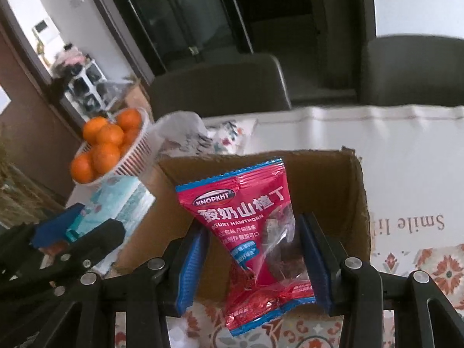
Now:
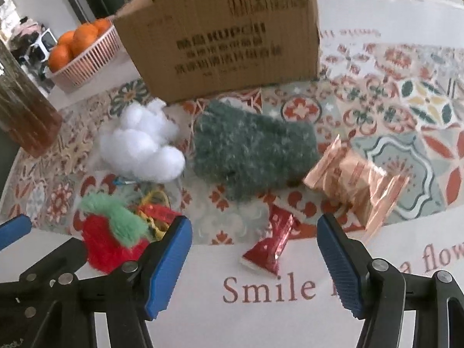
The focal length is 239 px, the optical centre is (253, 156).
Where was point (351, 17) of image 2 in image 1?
[419, 183]
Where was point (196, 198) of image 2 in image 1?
out of view
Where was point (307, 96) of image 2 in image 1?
[325, 338]
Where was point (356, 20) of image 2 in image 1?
[423, 190]
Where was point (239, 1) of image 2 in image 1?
hidden
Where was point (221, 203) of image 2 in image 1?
out of view
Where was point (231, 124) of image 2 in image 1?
out of view
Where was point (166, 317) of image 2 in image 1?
out of view
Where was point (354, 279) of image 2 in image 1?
on the gripper
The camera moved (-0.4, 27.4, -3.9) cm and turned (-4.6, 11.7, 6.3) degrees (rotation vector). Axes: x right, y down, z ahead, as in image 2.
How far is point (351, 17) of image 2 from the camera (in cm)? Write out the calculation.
Match in image 1: (419, 183)
Lens distortion: too large to triangulate
Depth by eye ≈ 39.5 cm
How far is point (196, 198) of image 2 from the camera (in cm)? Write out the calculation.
Match in image 1: out of view, so can't triangulate
Depth by eye ≈ 24.3 cm
